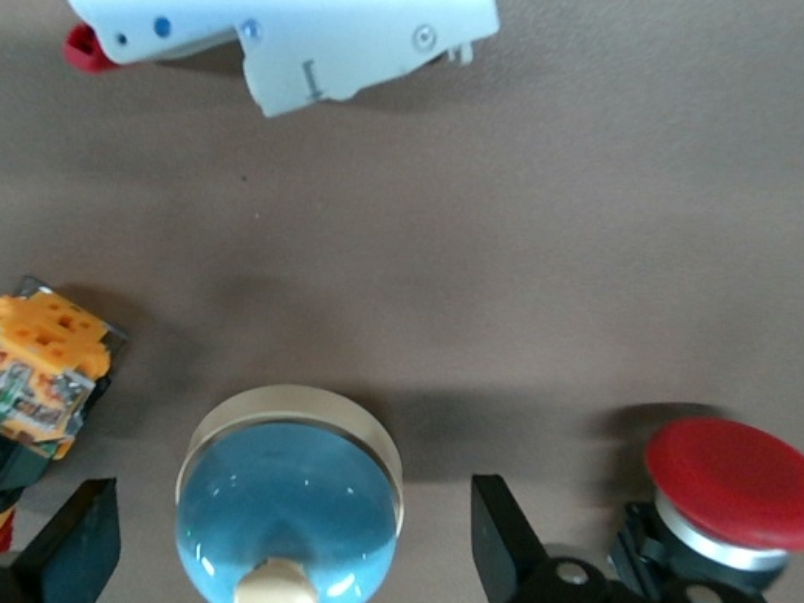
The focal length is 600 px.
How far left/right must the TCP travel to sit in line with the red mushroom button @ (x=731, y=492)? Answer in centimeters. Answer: right by 10.0 cm
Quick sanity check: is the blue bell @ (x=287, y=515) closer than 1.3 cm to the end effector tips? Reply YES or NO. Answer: NO
